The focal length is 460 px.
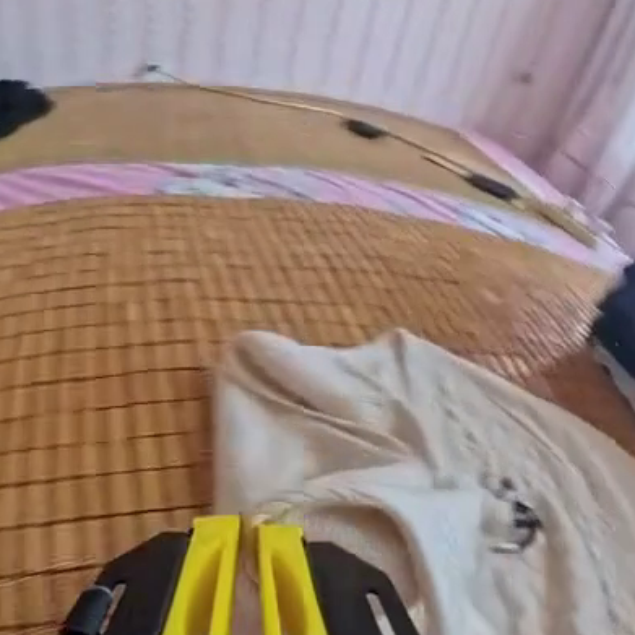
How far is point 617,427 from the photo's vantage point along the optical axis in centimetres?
75.3

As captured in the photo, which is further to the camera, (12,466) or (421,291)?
(421,291)

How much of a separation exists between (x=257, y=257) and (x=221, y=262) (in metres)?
0.07

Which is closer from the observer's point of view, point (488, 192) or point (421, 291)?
point (421, 291)

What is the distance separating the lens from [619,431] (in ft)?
2.45

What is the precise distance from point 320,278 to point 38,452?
0.54 m

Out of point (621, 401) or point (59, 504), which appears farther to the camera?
point (621, 401)

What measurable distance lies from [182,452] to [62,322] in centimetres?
28.6

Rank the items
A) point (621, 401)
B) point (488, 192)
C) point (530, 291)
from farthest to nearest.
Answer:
point (488, 192) → point (530, 291) → point (621, 401)

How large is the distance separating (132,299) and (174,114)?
1.16 m

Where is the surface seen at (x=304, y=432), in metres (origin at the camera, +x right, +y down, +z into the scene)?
(-0.013, 0.125, 0.499)

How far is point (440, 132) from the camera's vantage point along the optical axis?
2.35 meters

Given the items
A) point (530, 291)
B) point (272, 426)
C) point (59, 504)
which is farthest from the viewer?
point (530, 291)

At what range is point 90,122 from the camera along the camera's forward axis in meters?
1.40

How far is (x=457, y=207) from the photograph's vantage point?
1398 mm

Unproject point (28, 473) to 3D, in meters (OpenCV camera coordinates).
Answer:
(-0.296, 0.137, 0.391)

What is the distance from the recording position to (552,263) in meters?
1.30

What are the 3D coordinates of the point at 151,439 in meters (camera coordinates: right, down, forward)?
(-0.178, 0.123, 0.461)

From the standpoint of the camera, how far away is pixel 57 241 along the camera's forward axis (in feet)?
2.51

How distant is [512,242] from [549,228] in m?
0.42

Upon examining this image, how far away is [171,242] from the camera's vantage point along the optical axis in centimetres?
81.2

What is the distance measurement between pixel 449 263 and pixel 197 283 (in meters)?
0.56

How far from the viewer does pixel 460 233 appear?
121.8 cm
